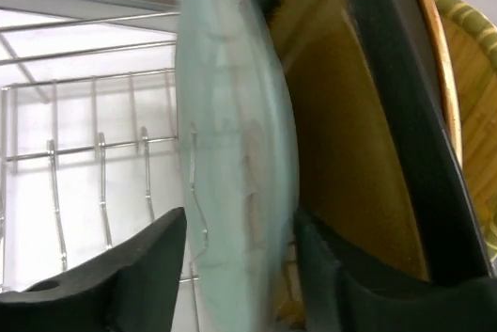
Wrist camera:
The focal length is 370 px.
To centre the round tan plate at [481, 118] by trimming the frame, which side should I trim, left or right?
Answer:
Left.
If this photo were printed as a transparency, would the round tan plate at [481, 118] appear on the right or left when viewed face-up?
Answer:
Right.
